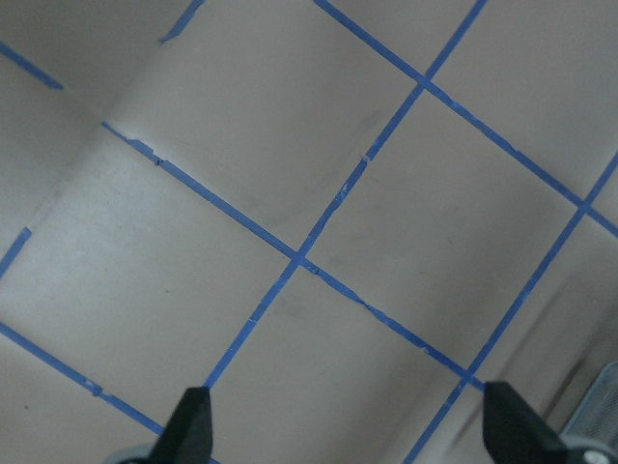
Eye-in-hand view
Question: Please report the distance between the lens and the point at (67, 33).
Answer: The camera is 463 mm from the point at (67, 33).

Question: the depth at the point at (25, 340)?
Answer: Looks like 471 mm.

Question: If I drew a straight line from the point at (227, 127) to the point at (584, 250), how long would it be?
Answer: Estimated: 429 mm.

